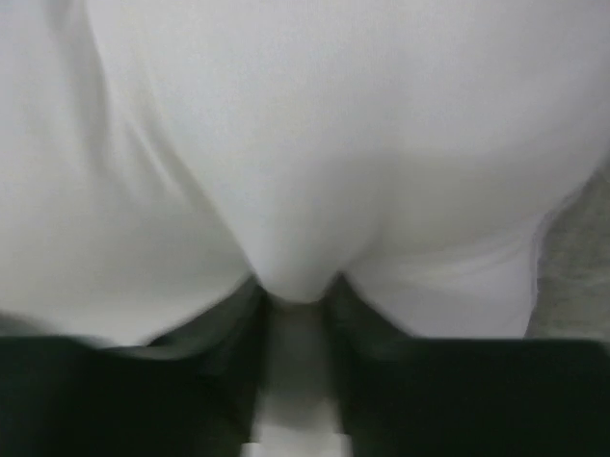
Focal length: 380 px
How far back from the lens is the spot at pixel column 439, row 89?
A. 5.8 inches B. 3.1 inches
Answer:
A
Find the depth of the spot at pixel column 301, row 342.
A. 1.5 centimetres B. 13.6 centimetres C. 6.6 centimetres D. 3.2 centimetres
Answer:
B
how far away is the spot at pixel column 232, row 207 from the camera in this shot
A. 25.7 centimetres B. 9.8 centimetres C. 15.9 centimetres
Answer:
C
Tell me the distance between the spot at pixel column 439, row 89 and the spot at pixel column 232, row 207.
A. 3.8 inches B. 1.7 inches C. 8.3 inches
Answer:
A
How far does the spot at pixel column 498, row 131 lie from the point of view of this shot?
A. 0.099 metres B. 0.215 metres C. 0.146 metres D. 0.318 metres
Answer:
C
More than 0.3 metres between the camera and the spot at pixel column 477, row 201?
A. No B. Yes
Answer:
A
